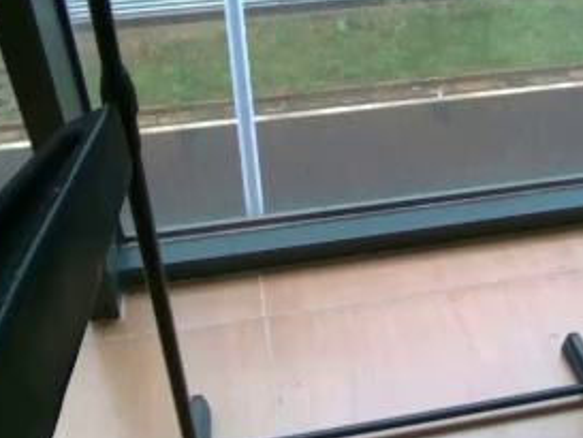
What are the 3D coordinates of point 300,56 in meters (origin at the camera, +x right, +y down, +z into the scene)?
(0.016, -0.312, 1.310)

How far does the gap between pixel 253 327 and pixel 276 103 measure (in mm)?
452

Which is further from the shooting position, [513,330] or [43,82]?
[513,330]

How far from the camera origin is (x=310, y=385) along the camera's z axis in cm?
133.7

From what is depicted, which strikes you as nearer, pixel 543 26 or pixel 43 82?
pixel 43 82

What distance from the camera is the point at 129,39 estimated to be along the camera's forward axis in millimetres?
1240

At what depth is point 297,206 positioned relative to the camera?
61.56 inches

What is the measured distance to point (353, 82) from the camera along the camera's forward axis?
4.483 ft

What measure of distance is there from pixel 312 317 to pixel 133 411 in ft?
1.259

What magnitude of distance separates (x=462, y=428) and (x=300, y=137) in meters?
0.638

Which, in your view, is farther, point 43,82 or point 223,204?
point 223,204

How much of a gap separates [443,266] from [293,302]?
0.339 m

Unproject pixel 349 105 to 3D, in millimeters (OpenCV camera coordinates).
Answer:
(117, -234, 1402)

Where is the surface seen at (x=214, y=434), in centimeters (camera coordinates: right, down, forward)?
(-13.3, 37.5, 127.9)

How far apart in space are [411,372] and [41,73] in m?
0.843

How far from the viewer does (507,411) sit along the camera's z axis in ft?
4.203

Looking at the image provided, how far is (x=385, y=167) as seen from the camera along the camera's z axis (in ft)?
5.010

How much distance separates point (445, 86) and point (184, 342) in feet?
2.409

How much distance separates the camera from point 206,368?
1.376 metres

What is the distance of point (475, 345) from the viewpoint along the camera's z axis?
1385 mm

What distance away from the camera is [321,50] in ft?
4.293
